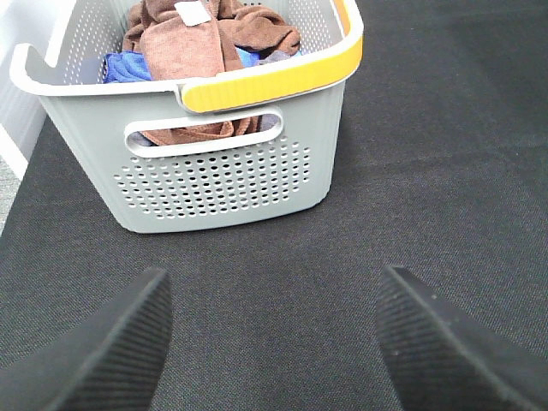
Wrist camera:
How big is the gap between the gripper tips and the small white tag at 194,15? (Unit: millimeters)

432 millimeters.

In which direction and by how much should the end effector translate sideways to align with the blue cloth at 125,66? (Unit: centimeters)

It comes to 16.4 centimeters left.

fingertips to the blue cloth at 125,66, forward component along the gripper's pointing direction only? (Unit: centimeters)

About 40.9 centimeters, forward only.

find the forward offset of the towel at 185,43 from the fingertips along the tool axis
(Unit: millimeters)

Around 389 millimeters forward.

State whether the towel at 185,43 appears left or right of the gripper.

left

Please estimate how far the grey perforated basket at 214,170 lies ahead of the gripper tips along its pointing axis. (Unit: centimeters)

Estimated 24.0 centimeters.

